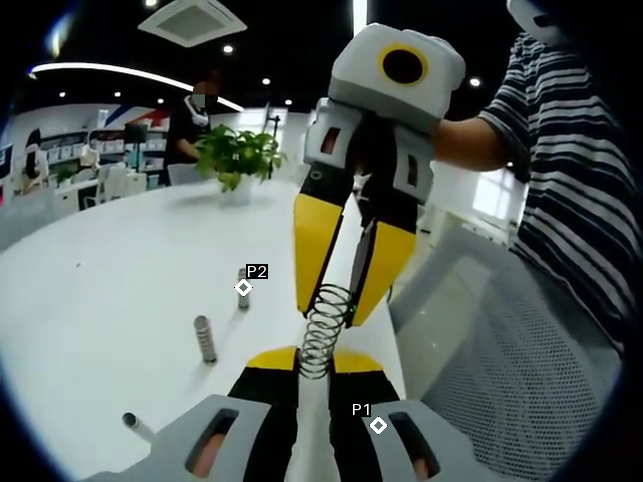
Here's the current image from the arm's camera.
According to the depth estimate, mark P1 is four centimetres from the camera.
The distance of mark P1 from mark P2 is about twenty-three centimetres.
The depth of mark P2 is twenty-five centimetres.
